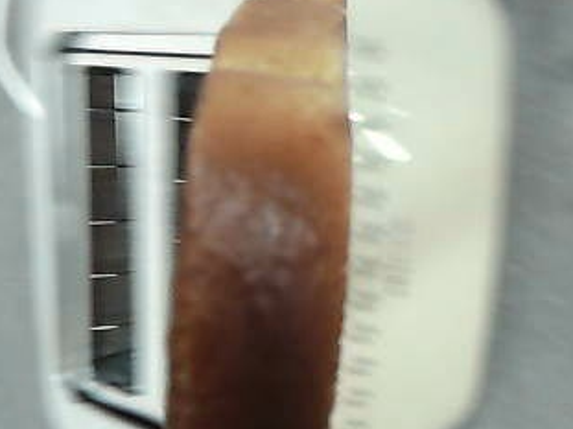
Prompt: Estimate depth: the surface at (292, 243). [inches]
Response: It's 3.0 in away.

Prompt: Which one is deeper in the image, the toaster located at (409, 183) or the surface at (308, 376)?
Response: I think the toaster located at (409, 183).

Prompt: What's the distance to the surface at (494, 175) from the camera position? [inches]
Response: I'd estimate 16.1 in.

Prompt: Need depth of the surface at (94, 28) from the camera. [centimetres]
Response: Somewhere near 34.1 cm.

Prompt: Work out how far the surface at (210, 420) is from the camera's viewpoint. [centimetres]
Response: Maybe 8.0 cm.

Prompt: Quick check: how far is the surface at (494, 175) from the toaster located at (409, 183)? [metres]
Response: My estimate is 0.093 m.

